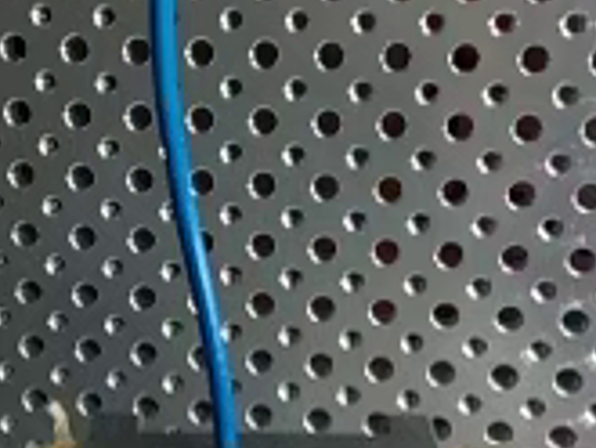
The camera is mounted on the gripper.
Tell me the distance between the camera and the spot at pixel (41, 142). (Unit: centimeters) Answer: 35.4 cm.
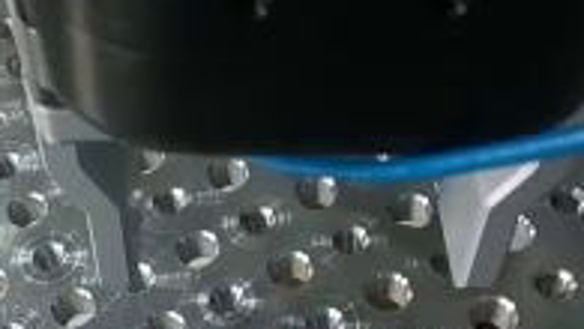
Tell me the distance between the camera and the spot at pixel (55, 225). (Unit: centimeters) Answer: 19.4 cm.
